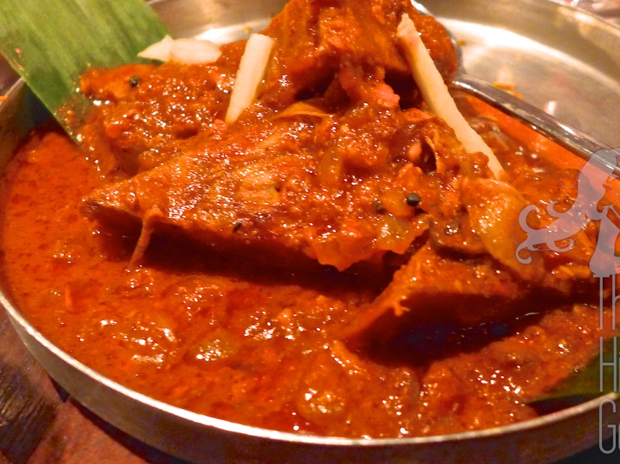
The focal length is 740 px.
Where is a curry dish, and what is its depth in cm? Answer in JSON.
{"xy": [303, 237], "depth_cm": 15.2}
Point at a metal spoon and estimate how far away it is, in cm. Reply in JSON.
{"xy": [580, 142], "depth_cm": 19.0}
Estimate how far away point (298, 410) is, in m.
0.137
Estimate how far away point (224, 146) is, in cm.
16.3
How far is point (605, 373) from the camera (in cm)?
13.1
